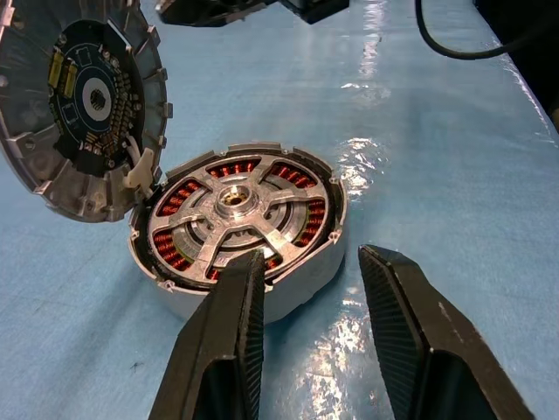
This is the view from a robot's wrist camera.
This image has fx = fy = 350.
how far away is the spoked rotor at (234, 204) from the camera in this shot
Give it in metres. 0.155 m, roughly.
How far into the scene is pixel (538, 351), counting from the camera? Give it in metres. That's 0.128 m.
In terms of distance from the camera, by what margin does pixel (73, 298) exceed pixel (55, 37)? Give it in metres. Just about 0.056 m.
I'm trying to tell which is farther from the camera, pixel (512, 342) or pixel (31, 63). Probably pixel (512, 342).
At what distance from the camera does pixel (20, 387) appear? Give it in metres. 0.134 m, roughly.
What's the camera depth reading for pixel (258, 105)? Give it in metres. The camera is 0.293 m from pixel (258, 105).
